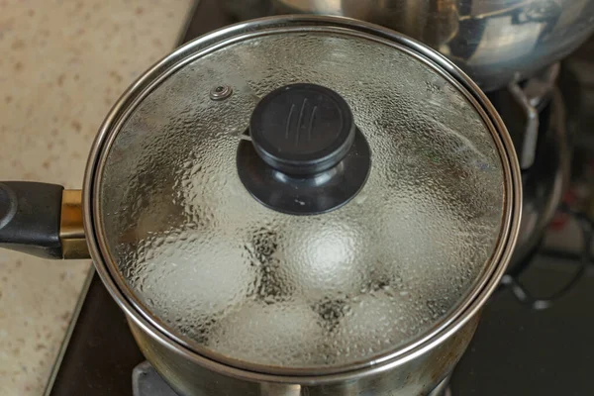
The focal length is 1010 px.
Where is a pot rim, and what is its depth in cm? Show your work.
Location: (273, 371)
Endpoints: (83, 196), (520, 208)
Size in pixels = √((520 - 83)² + (208 - 196)²) = 437 px
True size ≈ 16.9 cm
Distance = focal length · true size / size in pixels = 1010 · 16.9 / 437 = 39.1 cm
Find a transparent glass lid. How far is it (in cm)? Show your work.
Location: (302, 255)
Endpoints: (100, 220), (504, 196)
Size in pixels = √((504 - 100)² + (220 - 196)²) = 405 px
True size ≈ 15.7 cm
Distance = focal length · true size / size in pixels = 1010 · 15.7 / 405 = 39.2 cm
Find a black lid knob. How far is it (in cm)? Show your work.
Location: (302, 129)
Endpoints: (249, 130), (354, 127)
Size in pixels = √((354 - 249)² + (130 - 127)²) = 105 px
True size ≈ 3.9 cm
Distance = focal length · true size / size in pixels = 1010 · 3.9 / 105 = 37.5 cm
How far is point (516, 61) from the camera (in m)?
0.47
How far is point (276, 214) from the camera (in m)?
0.39
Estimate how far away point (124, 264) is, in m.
0.39
